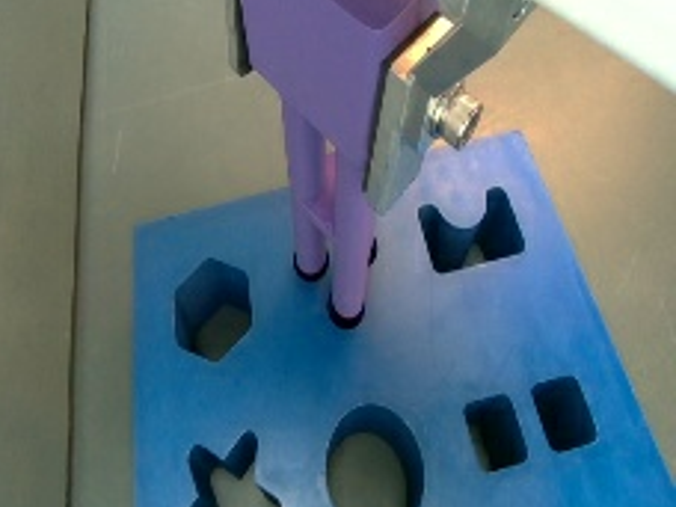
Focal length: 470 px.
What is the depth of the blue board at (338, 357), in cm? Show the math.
Physical span: about 23.1 cm
Opposite edges: (134, 357), (615, 357)
Apparent span = 615 - 134 = 481 px
Distance from the camera = focal length * physical span / apparent span = 470 * 23.1 / 481 = 22.6 cm
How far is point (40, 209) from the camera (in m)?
0.300
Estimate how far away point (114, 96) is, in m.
0.369
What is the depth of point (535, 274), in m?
0.235
